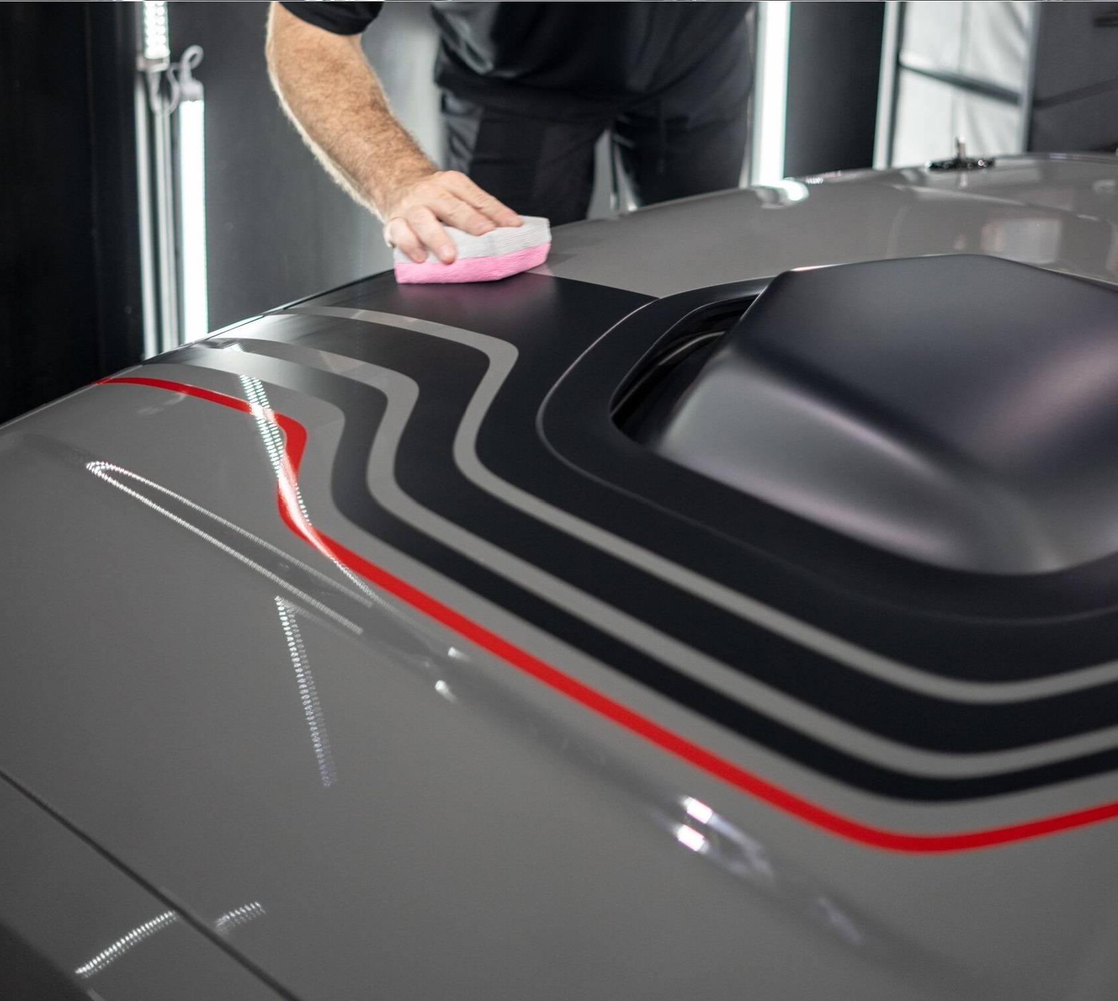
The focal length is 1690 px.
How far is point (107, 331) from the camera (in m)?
2.908
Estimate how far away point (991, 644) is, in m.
0.913
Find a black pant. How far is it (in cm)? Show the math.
Position in the image: (642, 133)
Endpoints: (447, 162), (747, 129)
Apparent size = sqrt((747 - 447)^2 + (162 - 129)^2) = 302 px
Actual size ≈ 40.0 cm
Depth = focal length * actual size / apparent size = 1690 * 40.0 / 302 = 223.8 cm
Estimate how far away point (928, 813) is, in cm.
86.0
